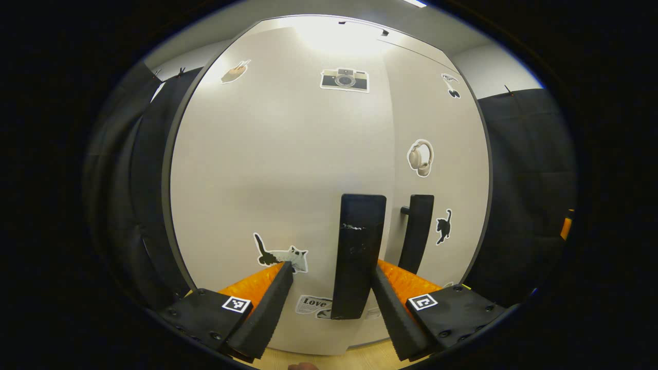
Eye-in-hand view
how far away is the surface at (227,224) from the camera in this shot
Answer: About 13.8 centimetres from the camera.
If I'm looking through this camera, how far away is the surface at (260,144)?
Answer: Roughly 13.8 centimetres.
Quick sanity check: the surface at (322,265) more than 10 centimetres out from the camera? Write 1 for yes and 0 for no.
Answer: 1
